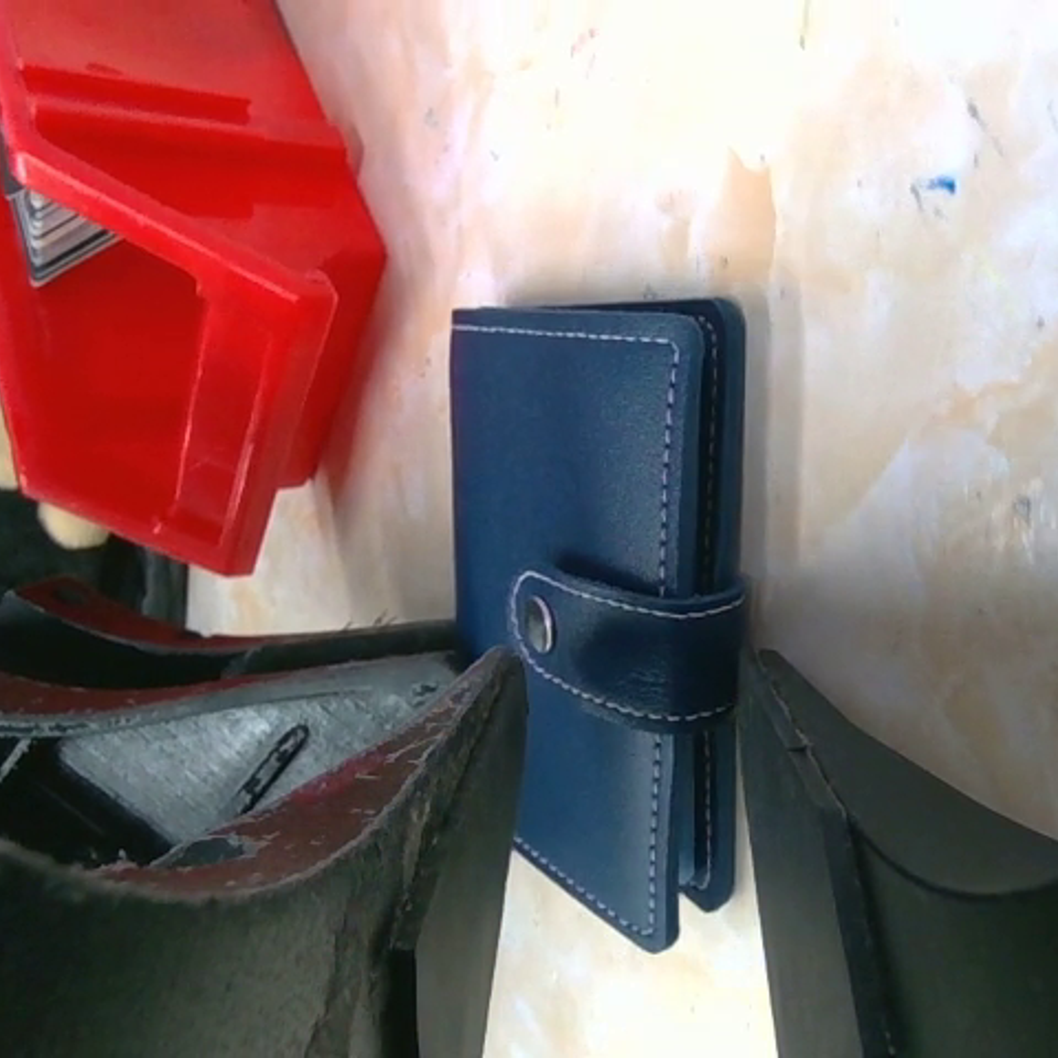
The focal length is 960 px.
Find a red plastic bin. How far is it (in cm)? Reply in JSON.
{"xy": [133, 109], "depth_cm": 21.6}
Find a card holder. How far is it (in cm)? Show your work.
Location: (600, 386)
Endpoints: (596, 308), (601, 916)
Span in pixels = sqrt((601 - 596)^2 + (916 - 308)^2) = 608 px
Physical span ≈ 10.4 cm
Distance = focal length * physical span / span in pixels = 960 * 10.4 / 608 = 16.4 cm
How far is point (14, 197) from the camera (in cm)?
28.1
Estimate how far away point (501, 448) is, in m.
0.175
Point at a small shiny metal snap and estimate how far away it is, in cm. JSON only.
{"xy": [534, 616], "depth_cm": 16.1}
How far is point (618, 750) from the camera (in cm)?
15.8
